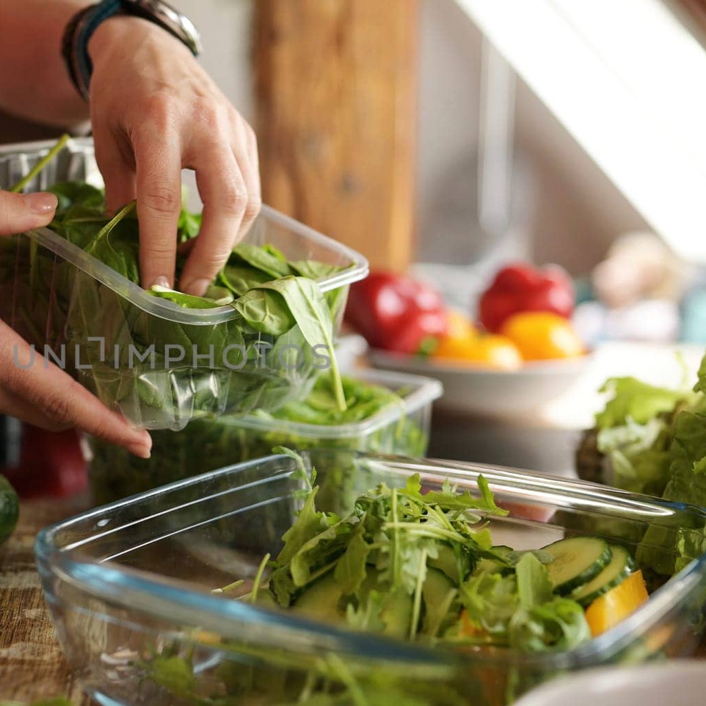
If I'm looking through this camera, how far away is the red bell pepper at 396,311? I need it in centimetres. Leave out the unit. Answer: 125.6
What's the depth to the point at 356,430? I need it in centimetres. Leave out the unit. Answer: 77.7
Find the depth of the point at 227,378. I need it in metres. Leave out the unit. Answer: 0.699
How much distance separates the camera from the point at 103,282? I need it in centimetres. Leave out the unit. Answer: 67.0
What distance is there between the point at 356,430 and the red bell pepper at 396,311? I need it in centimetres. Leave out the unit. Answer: 49.7
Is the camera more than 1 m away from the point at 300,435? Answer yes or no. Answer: No
